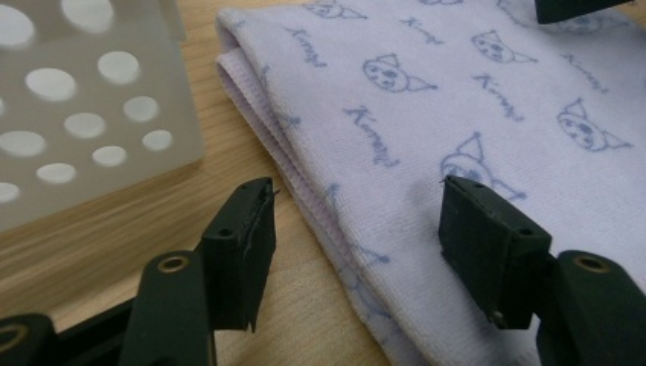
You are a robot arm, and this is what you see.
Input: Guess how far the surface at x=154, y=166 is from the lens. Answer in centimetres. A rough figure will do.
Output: 12 centimetres
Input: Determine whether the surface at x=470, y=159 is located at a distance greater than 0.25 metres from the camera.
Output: No
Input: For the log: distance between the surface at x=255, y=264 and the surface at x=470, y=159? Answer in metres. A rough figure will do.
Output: 0.08 metres
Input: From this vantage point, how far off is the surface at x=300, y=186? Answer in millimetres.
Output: 118 millimetres
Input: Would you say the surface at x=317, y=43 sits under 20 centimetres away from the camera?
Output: Yes
